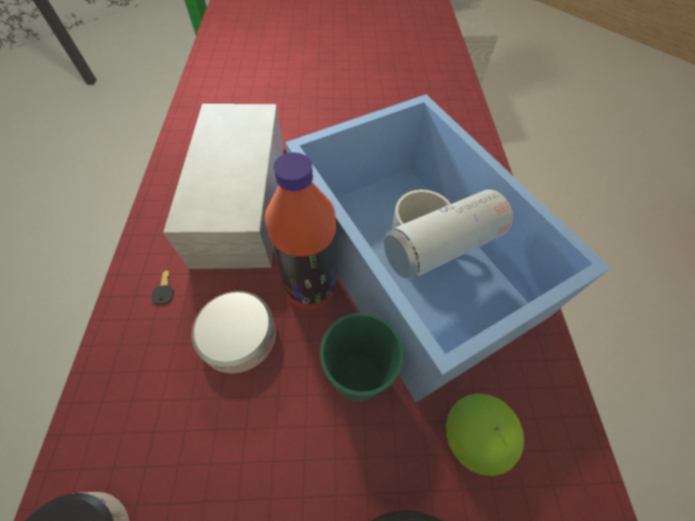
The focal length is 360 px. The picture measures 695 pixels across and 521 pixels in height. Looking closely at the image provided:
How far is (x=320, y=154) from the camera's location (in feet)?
1.45

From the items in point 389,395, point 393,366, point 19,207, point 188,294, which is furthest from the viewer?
point 19,207

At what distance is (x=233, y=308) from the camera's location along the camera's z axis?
40.1 centimetres

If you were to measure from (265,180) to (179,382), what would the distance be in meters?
0.24

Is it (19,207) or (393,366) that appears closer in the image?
(393,366)

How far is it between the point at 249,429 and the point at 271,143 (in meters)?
0.34

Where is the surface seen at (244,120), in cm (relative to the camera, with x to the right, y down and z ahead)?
(-14.0, -19.1, 49.6)

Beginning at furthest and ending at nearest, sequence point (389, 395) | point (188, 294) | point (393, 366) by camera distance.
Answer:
point (188, 294) > point (389, 395) > point (393, 366)

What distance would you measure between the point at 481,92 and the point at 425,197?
36.6cm

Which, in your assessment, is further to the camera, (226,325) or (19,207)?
(19,207)

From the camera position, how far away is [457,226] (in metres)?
0.35

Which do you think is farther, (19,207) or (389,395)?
(19,207)

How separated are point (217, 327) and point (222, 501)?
0.525ft

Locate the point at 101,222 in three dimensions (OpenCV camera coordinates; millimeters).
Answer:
(-1043, -160, 1564)

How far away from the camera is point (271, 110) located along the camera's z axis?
1.669 ft

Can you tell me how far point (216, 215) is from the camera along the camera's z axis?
16.20 inches

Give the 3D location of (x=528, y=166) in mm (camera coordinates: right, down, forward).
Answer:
(913, -475, 1784)

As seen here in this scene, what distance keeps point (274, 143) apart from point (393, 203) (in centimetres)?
18.7

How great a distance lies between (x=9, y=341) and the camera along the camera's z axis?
1296 mm

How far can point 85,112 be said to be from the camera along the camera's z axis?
1.93 metres

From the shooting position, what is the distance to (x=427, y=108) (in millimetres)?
459

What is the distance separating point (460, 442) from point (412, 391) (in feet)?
0.23

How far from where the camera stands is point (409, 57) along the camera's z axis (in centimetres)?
72.8
